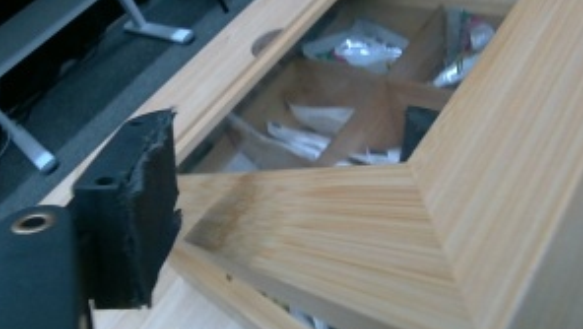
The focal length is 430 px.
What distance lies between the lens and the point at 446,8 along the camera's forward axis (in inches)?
10.71

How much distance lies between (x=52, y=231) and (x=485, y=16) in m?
0.263

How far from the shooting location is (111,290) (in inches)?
3.10

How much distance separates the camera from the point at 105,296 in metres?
0.079

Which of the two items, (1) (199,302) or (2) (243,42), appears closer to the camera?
(1) (199,302)

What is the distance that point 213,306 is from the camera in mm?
269

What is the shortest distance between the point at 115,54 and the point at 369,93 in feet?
6.575

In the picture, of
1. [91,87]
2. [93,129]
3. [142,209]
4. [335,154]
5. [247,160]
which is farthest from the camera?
[91,87]

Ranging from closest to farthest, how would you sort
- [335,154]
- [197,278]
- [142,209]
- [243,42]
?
[142,209]
[197,278]
[335,154]
[243,42]

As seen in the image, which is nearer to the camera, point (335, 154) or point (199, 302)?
point (335, 154)

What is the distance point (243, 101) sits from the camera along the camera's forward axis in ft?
0.890

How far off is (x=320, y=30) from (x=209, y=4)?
6.233 feet

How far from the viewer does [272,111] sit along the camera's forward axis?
28.4 centimetres

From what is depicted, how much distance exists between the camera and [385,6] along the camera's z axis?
0.991ft

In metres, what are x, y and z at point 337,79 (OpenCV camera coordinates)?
(0.028, -0.053, 0.270)

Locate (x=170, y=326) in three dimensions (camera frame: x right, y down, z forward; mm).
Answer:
(-77, 103, 268)

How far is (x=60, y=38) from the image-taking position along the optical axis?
1994mm

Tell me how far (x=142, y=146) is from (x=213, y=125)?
0.178m

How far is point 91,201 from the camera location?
75 millimetres

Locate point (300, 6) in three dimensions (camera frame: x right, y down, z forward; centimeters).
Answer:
(0.9, -17.6, 47.3)

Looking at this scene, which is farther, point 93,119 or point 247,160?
point 93,119

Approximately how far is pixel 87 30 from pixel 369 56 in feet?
7.261

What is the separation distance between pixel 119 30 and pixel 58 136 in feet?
2.481
